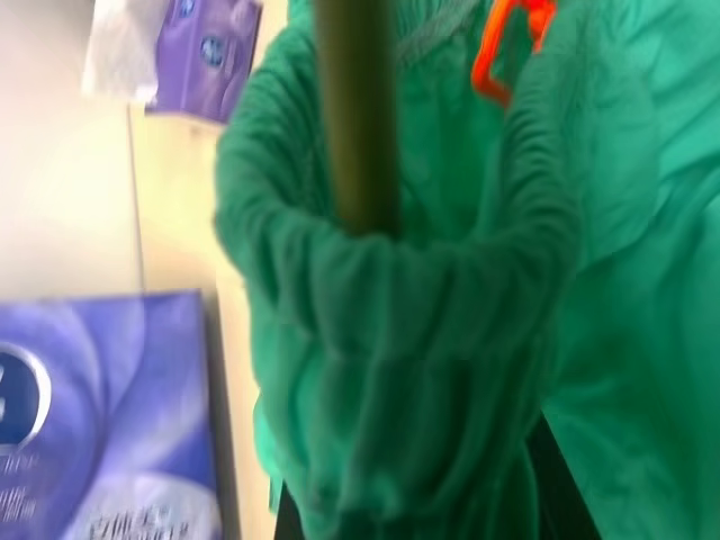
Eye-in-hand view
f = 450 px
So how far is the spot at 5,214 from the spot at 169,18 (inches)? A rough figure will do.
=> About 12 inches.
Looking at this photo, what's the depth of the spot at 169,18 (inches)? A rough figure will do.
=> About 15 inches.
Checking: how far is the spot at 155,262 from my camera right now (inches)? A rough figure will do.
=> About 21 inches.
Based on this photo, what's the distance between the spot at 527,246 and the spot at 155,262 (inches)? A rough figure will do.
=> About 22 inches.
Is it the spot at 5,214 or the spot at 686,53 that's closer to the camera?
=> The spot at 686,53.
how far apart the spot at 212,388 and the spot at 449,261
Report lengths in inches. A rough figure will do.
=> About 16 inches.
